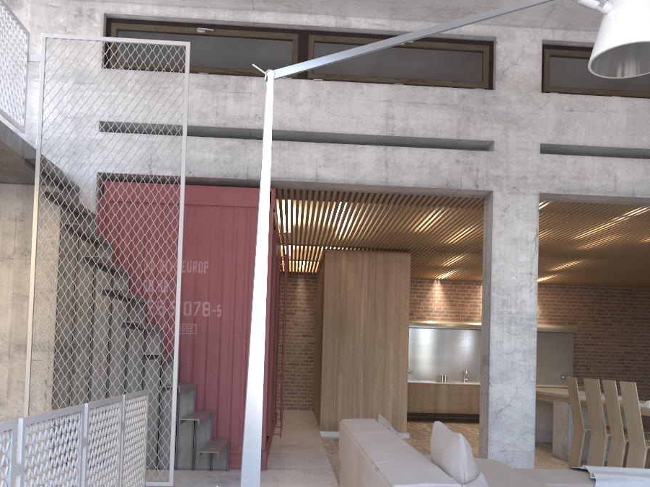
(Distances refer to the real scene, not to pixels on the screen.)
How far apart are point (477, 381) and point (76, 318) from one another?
392 inches

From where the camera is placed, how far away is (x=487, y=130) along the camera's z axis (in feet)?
23.9

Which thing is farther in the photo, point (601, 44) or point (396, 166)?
point (396, 166)

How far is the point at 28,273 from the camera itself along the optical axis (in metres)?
6.75

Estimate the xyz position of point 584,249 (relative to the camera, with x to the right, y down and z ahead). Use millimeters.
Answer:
(4304, 108, 10537)

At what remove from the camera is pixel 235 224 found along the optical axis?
708 cm

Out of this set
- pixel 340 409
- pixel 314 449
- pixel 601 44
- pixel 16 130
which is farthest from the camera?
pixel 340 409

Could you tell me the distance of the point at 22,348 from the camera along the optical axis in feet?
21.7

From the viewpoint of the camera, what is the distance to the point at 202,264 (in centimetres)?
698

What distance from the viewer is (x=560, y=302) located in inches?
592

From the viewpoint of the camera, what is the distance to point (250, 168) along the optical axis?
707 cm

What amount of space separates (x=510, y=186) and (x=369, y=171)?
1580 millimetres

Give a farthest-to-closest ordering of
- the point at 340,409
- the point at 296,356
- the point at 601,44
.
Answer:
the point at 296,356
the point at 340,409
the point at 601,44

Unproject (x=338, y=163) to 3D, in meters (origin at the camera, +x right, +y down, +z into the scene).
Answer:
(0.15, -0.86, 7.13)

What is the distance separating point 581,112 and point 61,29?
5.78 metres

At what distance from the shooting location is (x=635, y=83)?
7590 millimetres

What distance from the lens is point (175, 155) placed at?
706 centimetres

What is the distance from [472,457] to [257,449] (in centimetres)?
108

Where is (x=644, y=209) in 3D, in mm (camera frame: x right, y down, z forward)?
(3879, -407, 7780)

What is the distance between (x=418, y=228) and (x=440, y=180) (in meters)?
2.19

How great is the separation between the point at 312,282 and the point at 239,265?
7.86 meters

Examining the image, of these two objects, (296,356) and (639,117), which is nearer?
(639,117)

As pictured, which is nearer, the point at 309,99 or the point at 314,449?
the point at 309,99
